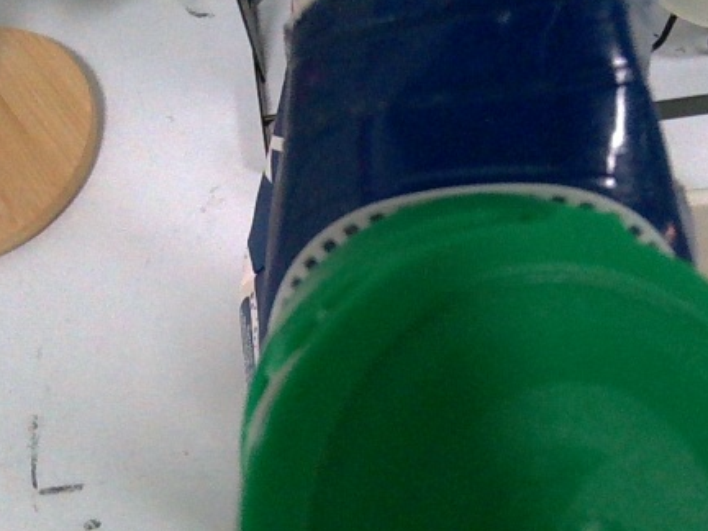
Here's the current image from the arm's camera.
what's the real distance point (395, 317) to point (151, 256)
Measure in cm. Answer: 23.5 centimeters.
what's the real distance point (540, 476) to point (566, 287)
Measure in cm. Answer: 1.9 centimeters.
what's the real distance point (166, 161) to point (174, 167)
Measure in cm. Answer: 0.5 centimeters.
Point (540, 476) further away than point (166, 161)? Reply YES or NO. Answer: NO.
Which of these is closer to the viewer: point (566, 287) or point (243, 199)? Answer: Point (566, 287).
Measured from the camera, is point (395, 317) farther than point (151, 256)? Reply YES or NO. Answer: NO.
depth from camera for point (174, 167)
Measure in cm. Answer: 29.8 centimeters.
